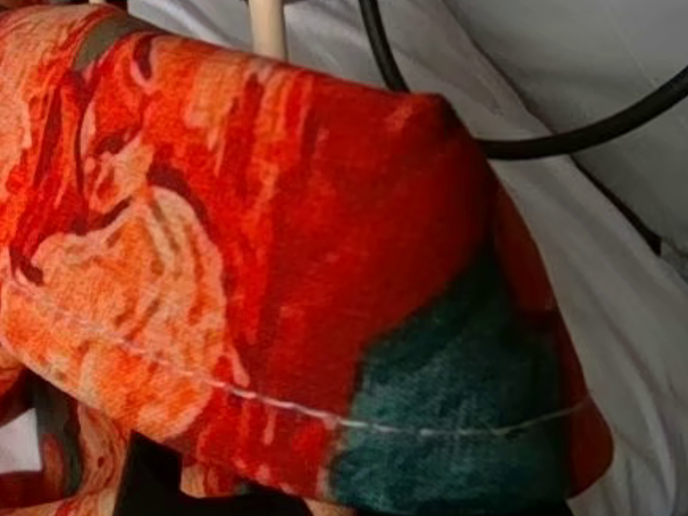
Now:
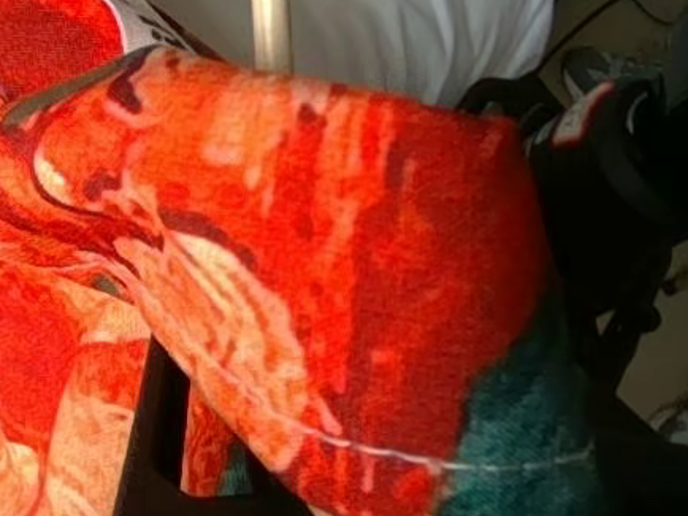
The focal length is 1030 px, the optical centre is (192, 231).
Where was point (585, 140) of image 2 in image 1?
out of view
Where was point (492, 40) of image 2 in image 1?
out of view
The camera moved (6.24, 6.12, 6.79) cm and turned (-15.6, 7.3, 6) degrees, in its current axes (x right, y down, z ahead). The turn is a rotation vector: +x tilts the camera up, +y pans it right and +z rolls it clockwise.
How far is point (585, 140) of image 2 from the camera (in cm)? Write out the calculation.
Same point in image 1: out of view, so can't triangulate
Estimated depth ~ 47.7 cm
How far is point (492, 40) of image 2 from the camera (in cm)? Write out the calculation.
Same point in image 1: out of view, so can't triangulate
Estimated depth ~ 63.8 cm
